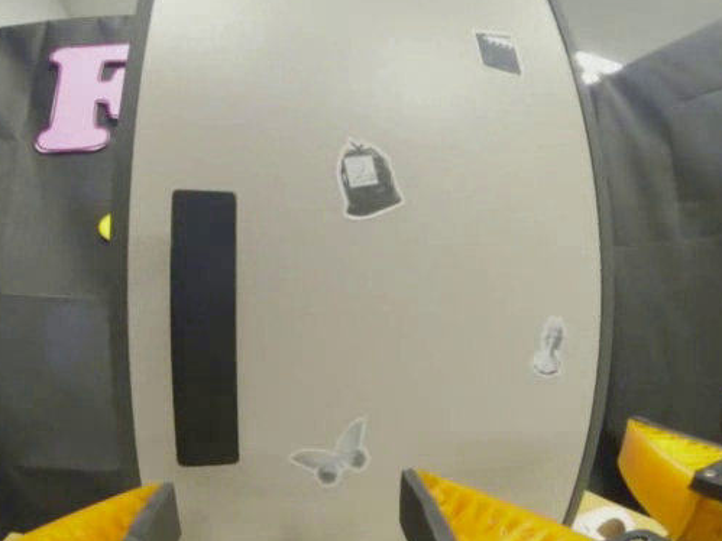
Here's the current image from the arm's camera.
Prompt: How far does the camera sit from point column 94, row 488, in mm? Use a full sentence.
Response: Measured from the camera, point column 94, row 488 is 749 mm away.

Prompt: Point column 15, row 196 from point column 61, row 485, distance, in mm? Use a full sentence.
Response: The real-world distance between point column 15, row 196 and point column 61, row 485 is approximately 739 mm.

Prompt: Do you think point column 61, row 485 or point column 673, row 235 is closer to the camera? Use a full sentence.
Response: Between point column 61, row 485 and point column 673, row 235, the one closer to the camera is point column 61, row 485.

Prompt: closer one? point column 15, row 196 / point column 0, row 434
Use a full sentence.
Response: Of point column 15, row 196 and point column 0, row 434, nearest the camera position is point column 0, row 434.

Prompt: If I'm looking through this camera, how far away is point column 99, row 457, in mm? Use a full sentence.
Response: Point column 99, row 457 has a depth from the camera of 765 mm.

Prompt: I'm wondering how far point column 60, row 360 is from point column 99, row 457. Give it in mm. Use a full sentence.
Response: Measured point to point, point column 99, row 457 and point column 60, row 360 are 245 mm apart.

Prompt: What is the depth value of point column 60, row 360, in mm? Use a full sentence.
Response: In this image, the depth of point column 60, row 360 is roughly 774 mm.

